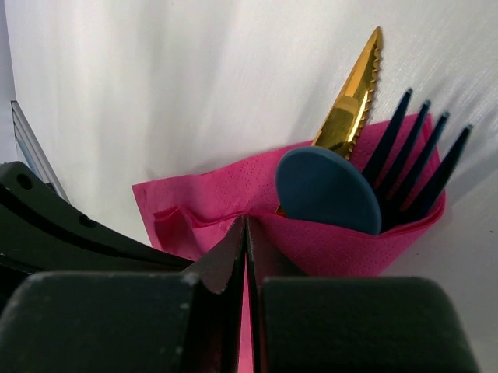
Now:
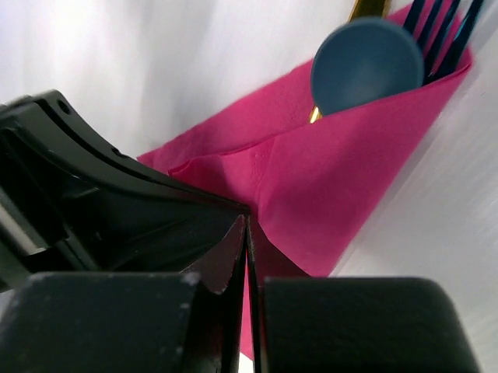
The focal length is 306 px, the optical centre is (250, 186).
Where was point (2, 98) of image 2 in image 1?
[46, 120]
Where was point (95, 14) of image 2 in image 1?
[109, 59]
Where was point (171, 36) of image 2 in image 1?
[169, 91]
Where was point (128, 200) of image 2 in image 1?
hidden
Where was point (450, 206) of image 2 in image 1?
hidden
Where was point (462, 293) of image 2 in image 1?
out of view
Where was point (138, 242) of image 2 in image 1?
hidden
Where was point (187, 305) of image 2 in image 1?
on the gripper
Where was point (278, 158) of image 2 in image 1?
hidden
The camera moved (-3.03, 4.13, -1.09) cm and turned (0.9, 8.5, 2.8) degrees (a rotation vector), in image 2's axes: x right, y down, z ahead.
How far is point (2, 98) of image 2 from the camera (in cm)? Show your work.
In image 1: (46, 120)
Lens distortion: small
Corrected for the turn = (46, 120) rotated by (-0.9, -8.5, -2.8) degrees = (-30, 130)
Parallax in x = -30 − 2 = -32 px
Pixels from centre = -30 − 250 = -280 px
Depth = (focal length × move right − pixels from centre × move ahead) / parallax = (306 × (-3.03) − (-280) × (-1.09)) / (-32) = (-927.18 − 305.2) / (-32) = -1232.38 / (-32) = 38.5 cm
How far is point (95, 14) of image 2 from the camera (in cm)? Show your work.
In image 1: (109, 59)
Lens distortion: small
Corrected for the turn = (109, 59) rotated by (-0.9, -8.5, -2.8) degrees = (44, 63)
Parallax in x = 44 − 95 = -51 px
Pixels from centre = 44 − 250 = -206 px
Depth = (focal length × move right − pixels from centre × move ahead) / parallax = (306 × (-3.03) − (-206) × (-1.09)) / (-51) = (-927.18 − 224.54) / (-51) = -1151.72 / (-51) = 22.6 cm
